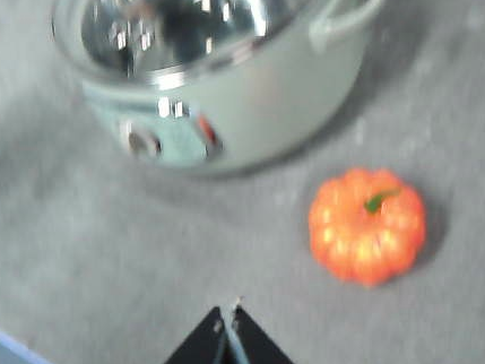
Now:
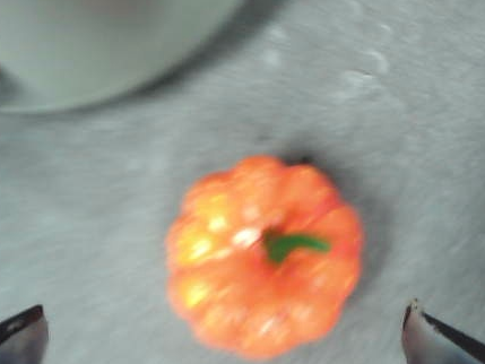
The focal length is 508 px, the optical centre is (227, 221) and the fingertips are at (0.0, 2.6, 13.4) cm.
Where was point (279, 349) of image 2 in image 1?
[379, 267]
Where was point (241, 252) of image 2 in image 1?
[350, 211]
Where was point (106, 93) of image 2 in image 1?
[266, 152]
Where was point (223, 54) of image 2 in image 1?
[328, 137]
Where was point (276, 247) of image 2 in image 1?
[370, 206]
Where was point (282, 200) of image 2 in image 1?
[371, 185]
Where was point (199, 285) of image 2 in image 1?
[328, 230]
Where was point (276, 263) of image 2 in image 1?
[371, 214]
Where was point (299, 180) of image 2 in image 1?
[380, 176]
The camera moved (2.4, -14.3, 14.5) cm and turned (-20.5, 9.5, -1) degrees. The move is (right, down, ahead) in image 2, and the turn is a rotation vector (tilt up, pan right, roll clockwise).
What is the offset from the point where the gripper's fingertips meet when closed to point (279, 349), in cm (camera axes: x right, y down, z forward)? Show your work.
Same point in image 1: (379, 267)
Lens distortion: small
Without the rotation = (379, 267) rotated by (20.5, -9.5, 1) degrees = (294, 85)
Shift in y = 85 - 349 = -264 px
Pixels from centre = 85 - 221 = -136 px
Depth = (focal length * move down - pixels from centre * move ahead) / shift = (508 * (-14.3) - (-136) * 14.5) / (-264) = (-7264.4 - (-1972)) / (-264) = -5292.4 / (-264) = 20.0 cm
Right of the camera = (x - centre x) * depth / focal length = (279 - 227) * 20.0 / 508 = 2.0 cm
Down from the camera = (y - centre y) * depth / focal length = (349 - 221) * 20.0 / 508 = 5.0 cm
From the fingertips = (right, down, depth) - fingertips = (2.0, 5.0, 20.0) - (0.0, 2.6, 13.4) = (2.0, 2.4, 6.6) cm
Would the fingertips close on that exact spot? no
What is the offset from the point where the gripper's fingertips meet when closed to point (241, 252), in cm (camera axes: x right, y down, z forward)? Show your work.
Same point in image 1: (350, 211)
Lens distortion: small
Without the rotation = (350, 211) rotated by (20.5, -9.5, 1) degrees = (270, 24)
Shift in y = 24 - 252 = -228 px
Pixels from centre = 24 - 221 = -197 px
Depth = (focal length * move down - pixels from centre * move ahead) / shift = (508 * (-14.3) - (-197) * 14.5) / (-228) = (-7264.4 - (-2856.5)) / (-228) = -4407.9 / (-228) = 19.3 cm
Right of the camera = (x - centre x) * depth / focal length = (241 - 227) * 19.3 / 508 = 0.5 cm
Down from the camera = (y - centre y) * depth / focal length = (252 - 221) * 19.3 / 508 = 1.2 cm
From the fingertips = (right, down, depth) - fingertips = (0.5, 1.2, 19.3) - (0.0, 2.6, 13.4) = (0.5, -1.4, 5.9) cm
Would the fingertips close on that exact spot? no
